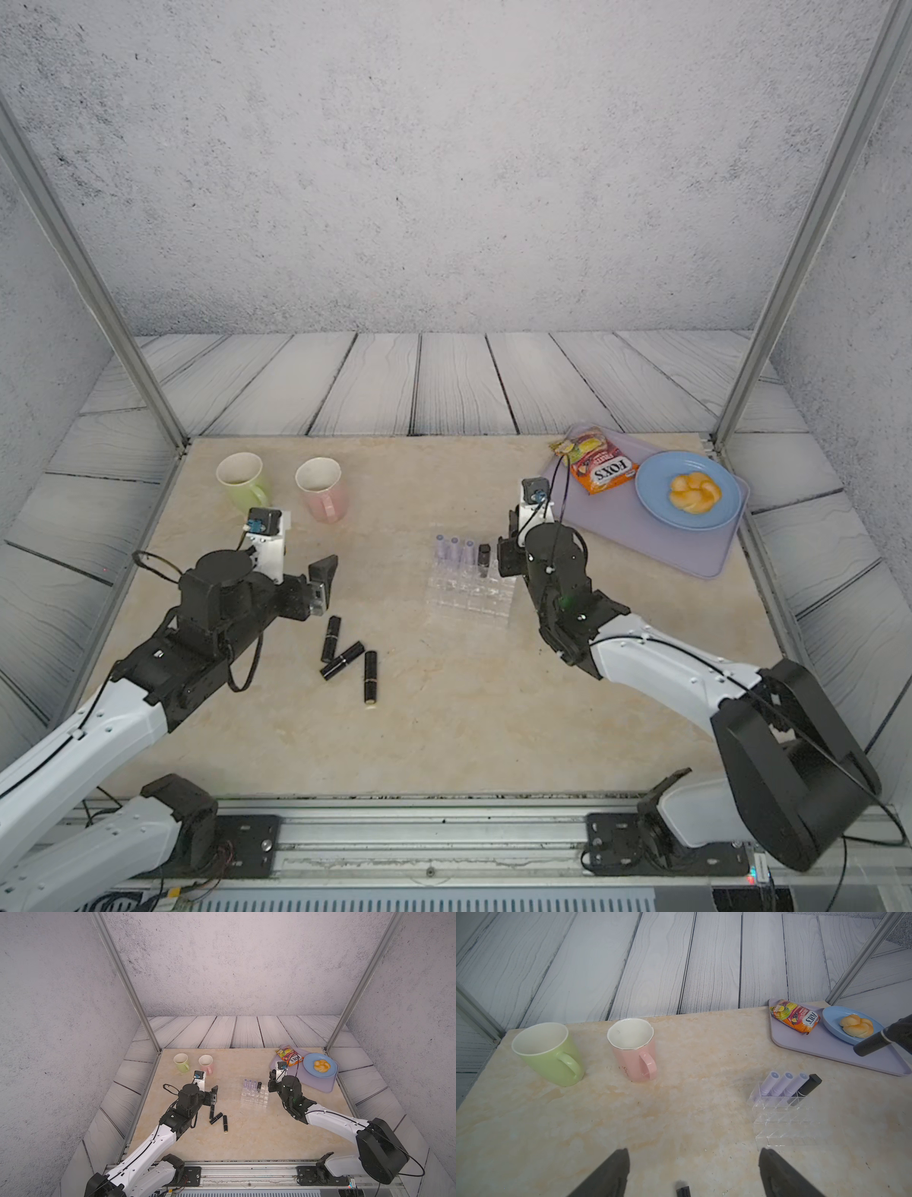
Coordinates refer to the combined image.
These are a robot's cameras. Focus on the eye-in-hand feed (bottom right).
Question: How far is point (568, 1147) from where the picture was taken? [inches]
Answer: It's roughly 10.3in from the lens.

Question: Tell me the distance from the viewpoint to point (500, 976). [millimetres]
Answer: About 338mm from the camera.

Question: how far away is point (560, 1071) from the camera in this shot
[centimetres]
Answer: Its depth is about 28.2cm.

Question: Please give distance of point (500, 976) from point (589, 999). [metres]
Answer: That's roughly 0.161m.

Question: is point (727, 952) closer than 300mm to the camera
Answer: no

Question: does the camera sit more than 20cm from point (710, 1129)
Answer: yes

